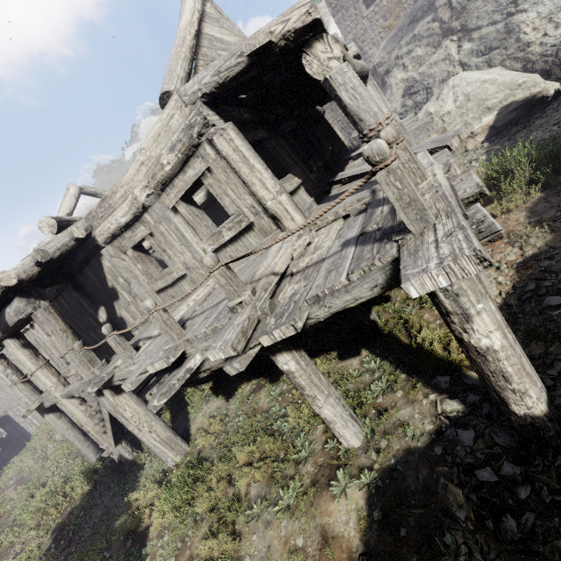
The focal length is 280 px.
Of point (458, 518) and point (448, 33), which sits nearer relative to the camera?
point (458, 518)

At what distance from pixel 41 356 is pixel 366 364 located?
321 inches

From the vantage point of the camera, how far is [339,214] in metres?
4.71

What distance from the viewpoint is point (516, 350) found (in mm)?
2486

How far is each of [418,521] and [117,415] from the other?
607cm

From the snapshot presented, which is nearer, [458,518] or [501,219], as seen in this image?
[458,518]

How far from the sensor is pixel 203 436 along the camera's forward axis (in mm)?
6656

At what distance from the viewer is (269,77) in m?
5.35

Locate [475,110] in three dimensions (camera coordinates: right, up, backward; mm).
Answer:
(6546, 5722, -9414)

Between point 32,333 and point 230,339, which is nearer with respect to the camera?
point 230,339

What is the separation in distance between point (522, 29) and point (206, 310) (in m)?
12.8

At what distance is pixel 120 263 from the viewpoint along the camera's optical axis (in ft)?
24.2

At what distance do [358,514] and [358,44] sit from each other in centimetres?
3068

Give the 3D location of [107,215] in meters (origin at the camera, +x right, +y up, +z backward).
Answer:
(-4.18, 1.58, -6.77)

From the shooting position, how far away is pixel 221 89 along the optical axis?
14.8 feet

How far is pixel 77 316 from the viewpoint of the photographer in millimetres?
9539

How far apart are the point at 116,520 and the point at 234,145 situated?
8.41m

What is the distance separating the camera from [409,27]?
12.6 meters

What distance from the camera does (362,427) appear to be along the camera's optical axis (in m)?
4.16

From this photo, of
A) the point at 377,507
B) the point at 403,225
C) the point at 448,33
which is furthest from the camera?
the point at 448,33

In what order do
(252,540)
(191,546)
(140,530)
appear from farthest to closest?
(140,530)
(191,546)
(252,540)

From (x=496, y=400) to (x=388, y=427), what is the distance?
161cm

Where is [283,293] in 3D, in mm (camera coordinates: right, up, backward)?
(40, -165, -3633)
